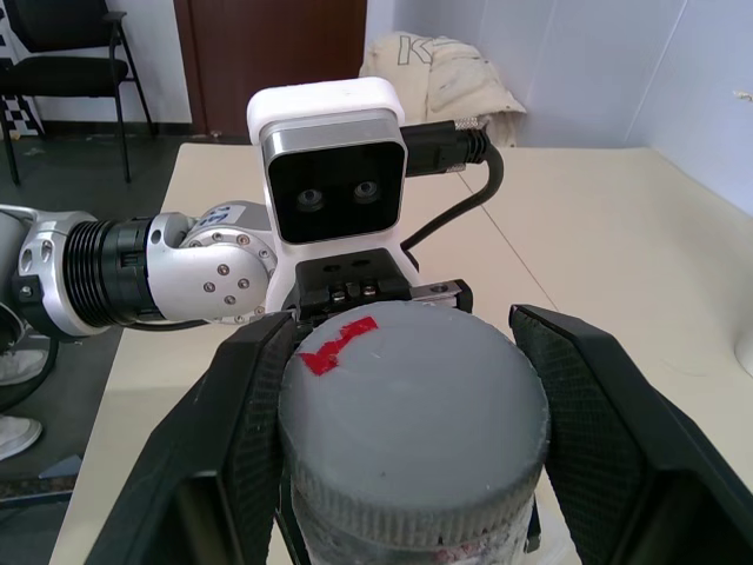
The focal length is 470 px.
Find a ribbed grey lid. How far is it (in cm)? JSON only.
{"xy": [412, 399], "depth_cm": 7.8}
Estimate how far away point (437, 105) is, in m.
1.22
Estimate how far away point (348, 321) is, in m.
0.09
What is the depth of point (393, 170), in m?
0.14
